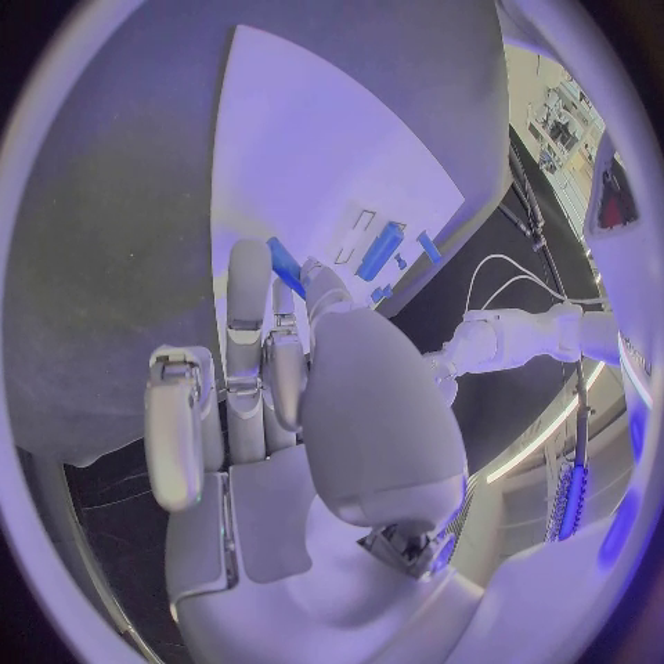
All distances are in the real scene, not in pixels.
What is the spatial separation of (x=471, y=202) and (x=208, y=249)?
1.475 ft

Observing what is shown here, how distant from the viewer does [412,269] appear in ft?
1.322

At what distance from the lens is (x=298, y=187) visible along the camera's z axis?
0.351 ft

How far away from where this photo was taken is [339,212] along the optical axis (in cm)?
14.4

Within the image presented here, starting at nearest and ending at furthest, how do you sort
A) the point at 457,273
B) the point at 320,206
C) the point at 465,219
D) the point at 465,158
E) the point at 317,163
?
the point at 317,163
the point at 320,206
the point at 465,158
the point at 465,219
the point at 457,273

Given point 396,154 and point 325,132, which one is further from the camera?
point 396,154

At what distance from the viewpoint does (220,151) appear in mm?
66

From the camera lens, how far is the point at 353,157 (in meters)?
0.107

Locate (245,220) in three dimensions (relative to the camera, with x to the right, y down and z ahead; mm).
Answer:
(-51, -57, 105)

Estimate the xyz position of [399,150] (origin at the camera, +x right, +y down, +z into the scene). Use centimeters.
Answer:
(6.0, -11.7, 11.7)

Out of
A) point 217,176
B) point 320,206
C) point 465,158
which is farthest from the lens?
point 465,158

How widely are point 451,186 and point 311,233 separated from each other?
216mm

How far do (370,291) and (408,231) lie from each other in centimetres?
11.5

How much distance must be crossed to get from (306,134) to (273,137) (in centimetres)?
1.9

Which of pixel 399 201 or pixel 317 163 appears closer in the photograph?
pixel 317 163

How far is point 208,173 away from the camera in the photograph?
0.072m

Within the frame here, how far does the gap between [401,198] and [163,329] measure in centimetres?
25.2

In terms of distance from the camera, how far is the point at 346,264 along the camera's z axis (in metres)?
0.197

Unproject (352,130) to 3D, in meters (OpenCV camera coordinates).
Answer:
(0.017, -0.101, 0.091)

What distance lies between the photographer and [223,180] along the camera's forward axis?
0.078m

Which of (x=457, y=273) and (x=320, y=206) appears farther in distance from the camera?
(x=457, y=273)

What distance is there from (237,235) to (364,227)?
4.35 inches

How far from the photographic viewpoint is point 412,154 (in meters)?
0.125
